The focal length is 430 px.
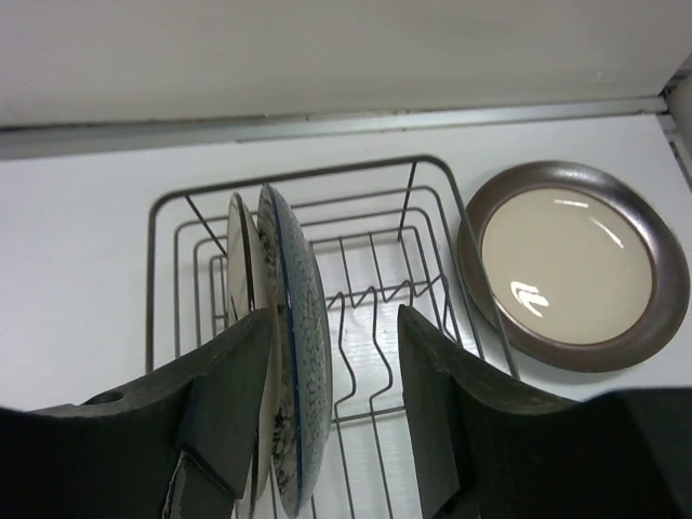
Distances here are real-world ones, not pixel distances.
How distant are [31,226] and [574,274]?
57.2cm

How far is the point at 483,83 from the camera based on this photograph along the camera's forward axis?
51.3 cm

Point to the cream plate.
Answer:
(239, 276)

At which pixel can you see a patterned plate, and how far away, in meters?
(301,325), 0.197 meters

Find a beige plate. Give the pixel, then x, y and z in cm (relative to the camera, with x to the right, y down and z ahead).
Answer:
[573,261], at (23.0, -0.1, 43.3)

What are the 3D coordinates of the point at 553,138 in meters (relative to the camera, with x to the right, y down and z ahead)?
(0.244, -0.147, 0.504)

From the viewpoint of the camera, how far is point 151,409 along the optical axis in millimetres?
67

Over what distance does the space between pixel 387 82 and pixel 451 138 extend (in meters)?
0.100

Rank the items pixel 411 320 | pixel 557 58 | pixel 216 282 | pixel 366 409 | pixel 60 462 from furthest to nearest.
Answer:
pixel 557 58
pixel 216 282
pixel 366 409
pixel 411 320
pixel 60 462

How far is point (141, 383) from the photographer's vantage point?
8.5cm

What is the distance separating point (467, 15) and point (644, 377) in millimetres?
392

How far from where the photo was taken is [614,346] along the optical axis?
15.15 inches

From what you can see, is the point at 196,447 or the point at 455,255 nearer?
the point at 196,447

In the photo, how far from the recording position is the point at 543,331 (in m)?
0.398

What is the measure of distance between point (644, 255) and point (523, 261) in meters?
0.120

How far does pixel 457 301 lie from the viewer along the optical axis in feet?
1.390

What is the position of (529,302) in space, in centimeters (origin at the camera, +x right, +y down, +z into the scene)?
(17.7, 3.9, 41.6)

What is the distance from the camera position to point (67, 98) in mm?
482

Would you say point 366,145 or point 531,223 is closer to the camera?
point 531,223

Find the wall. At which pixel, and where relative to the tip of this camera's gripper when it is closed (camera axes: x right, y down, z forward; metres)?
(325,49), offset (-0.018, -0.247, 0.304)

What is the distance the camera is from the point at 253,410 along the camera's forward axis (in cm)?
11.7
